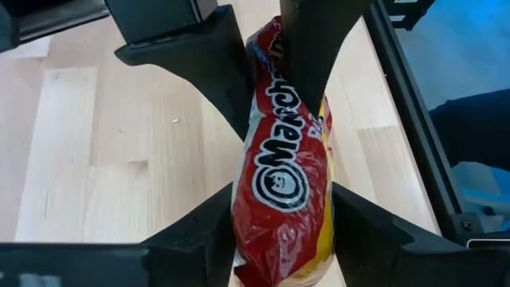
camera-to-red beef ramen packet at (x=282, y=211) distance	6.8 cm
